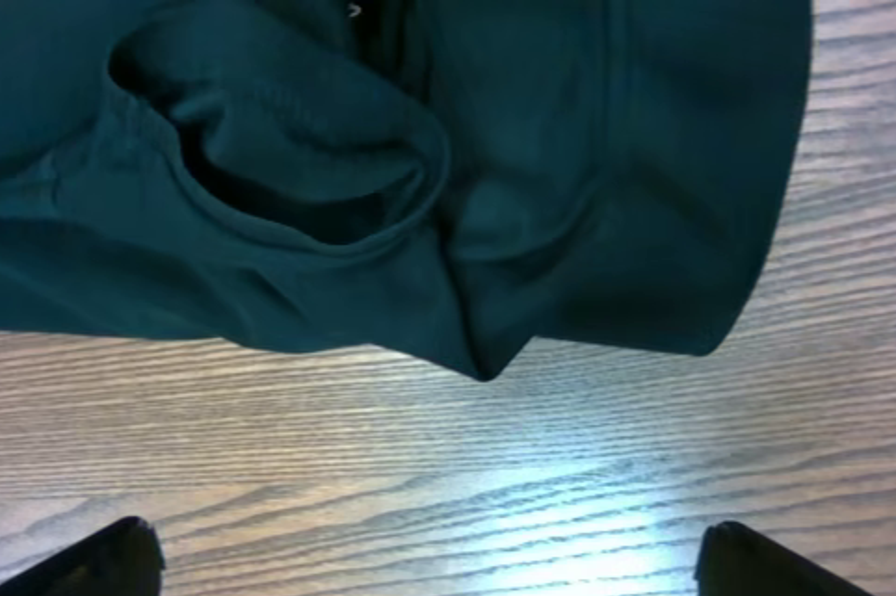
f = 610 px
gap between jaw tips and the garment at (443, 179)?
The straight-line distance between the gripper tips and the garment at (443, 179) is 6.1 in.

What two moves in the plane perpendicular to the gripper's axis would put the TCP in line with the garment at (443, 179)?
To line the gripper up with the garment at (443, 179) in its own frame, it should move 0.2 in to the right and 1.2 in up.

